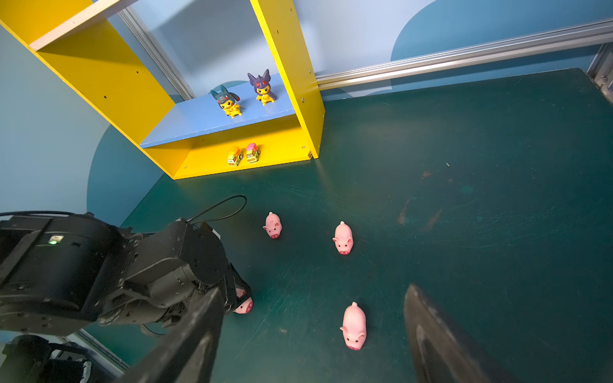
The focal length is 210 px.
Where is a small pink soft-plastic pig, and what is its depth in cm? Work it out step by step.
Location: (354, 319)
Edge pixels: (342, 326), (365, 325)
Span in the image = √((365 − 342)² + (326 − 325)²) = 23 px
Actual span ≈ 3.1 cm
Distance = focal length × actual span ÷ span in the image = 210 × 3.1 ÷ 23 = 28.3 cm
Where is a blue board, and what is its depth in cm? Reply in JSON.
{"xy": [196, 117], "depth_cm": 60.9}
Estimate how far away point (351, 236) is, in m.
0.38
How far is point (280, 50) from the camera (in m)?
0.40
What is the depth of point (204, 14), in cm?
64.6
